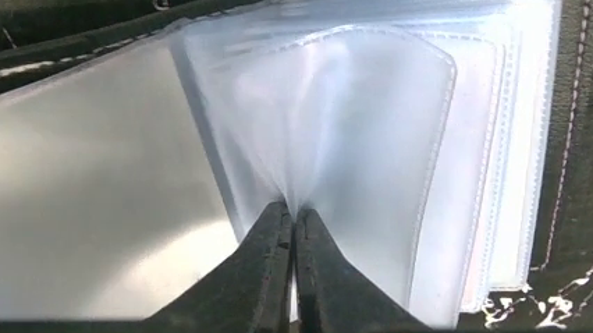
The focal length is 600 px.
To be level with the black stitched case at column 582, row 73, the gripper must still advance 19 millimeters.
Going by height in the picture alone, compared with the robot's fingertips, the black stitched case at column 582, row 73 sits higher.
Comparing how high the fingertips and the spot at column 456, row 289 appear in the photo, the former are higher.
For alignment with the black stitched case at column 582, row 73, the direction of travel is right.
